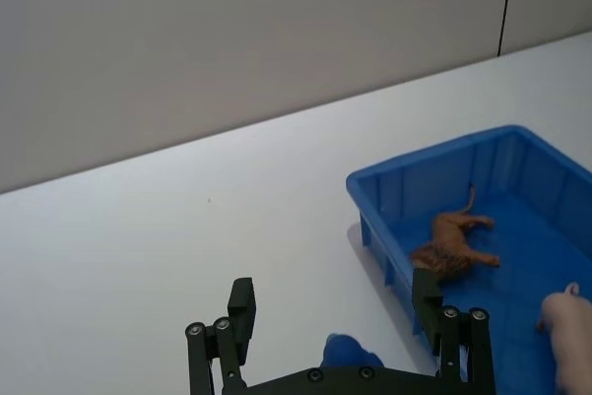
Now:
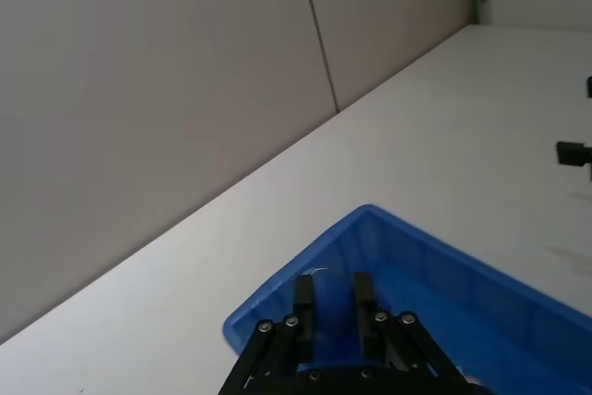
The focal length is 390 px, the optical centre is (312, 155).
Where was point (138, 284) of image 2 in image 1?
[269, 143]
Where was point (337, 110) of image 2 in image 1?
[498, 53]
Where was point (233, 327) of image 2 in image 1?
[358, 182]
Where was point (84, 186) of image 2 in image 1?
[252, 43]
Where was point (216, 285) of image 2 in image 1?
[336, 163]
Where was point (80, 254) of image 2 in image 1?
[230, 102]
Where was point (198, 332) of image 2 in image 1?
[312, 192]
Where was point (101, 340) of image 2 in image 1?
[232, 172]
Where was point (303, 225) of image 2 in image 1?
[432, 141]
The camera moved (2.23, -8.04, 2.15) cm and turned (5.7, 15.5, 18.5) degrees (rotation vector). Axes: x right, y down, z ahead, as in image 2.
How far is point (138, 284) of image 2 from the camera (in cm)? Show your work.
Same point in image 1: (269, 143)
Lens distortion: small
Corrected for the turn = (269, 143) rotated by (-5.7, -15.5, -18.5) degrees = (162, 215)
Parallax in y = 215 - 284 = -69 px
Pixels from centre = 215 - 155 = 60 px
Depth = (focal length * move down - pixels from centre * move ahead) / parallax = (390 * (-8.04) - 60 * 2.15) / (-69) = (-3135.6 - 129) / (-69) = -3264.6 / (-69) = 47.3 cm
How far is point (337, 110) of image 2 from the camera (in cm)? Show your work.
Same point in image 1: (498, 53)
Lens distortion: small
Corrected for the turn = (498, 53) rotated by (-5.7, -15.5, -18.5) degrees = (349, 67)
Parallax in y = 67 - 110 = -43 px
Pixels from centre = 67 - 155 = -88 px
Depth = (focal length * move down - pixels from centre * move ahead) / parallax = (390 * (-8.04) - (-88) * 2.15) / (-43) = (-3135.6 - (-189.2)) / (-43) = -2946.4 / (-43) = 68.5 cm
